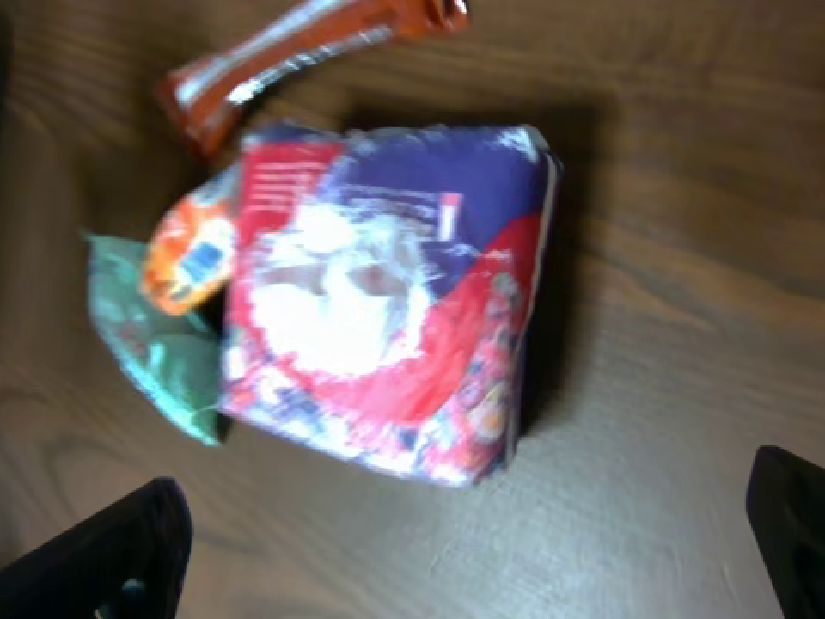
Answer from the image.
Which direction along the image's vertical axis must the gripper shift to point at the orange packet at (258, 57)?
Answer: up
Compared with the jaws, is the orange packet at (258, 57) on the left or the right?
Answer: left
How far must I push the gripper forward so the fingertips line up with the orange packet at (258, 57)? In mm, please.
Answer: 217 mm
